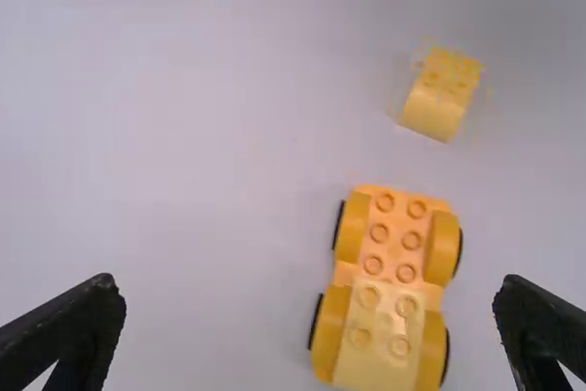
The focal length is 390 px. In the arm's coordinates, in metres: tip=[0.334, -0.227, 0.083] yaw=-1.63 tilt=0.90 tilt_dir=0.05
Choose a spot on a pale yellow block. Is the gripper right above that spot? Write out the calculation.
Pale yellow block: pixel (379, 355)
Going straight down, the gripper lands at: (333, 313)
Gap right in the image ~ 0.019 m
Gap up in the image ~ -0.017 m
Image right, in the arm's axes = (cos(yaw), sin(yaw)) = (cos(-1.63), sin(-1.63)) = (-0.059, -0.998)
Image up, in the arm's axes = (-sin(yaw), cos(yaw)) = (0.998, -0.059)
Move = gap right * image right + gap up * image up = 0.019 * (-0.059, -0.998) + (-0.017) * (0.998, -0.059) = (-0.018, -0.018) m
Target = tip + move = (0.334, -0.227) + (-0.018, -0.018) = (0.316, -0.245) m
Distance to move = sqrt((-0.018)**2 + (-0.018)**2) = 0.025 m
Lined up (within 0.02 m)? 0.025 >= 0.02, so no
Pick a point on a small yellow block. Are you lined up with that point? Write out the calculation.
Small yellow block: pixel (439, 101)
Going straight down, the gripper lands at: (333, 313)
Gap right in the image ~ 0.062 m
Gap up in the image ~ 0.107 m
Image right, in the arm's axes = (cos(yaw), sin(yaw)) = (cos(-1.63), sin(-1.63)) = (-0.059, -0.998)
Image up, in the arm's axes = (-sin(yaw), cos(yaw)) = (0.998, -0.059)
Move = gap right * image right + gap up * image up = 0.062 * (-0.059, -0.998) + 0.107 * (0.998, -0.059) = (0.103, -0.068) m
Target = tip + move = (0.334, -0.227) + (0.103, -0.068) = (0.437, -0.295) m
Distance to move = sqrt(0.103**2 + (-0.068)**2) = 0.123 m
Lined up (within 0.02 m)? 0.123 >= 0.02, so no
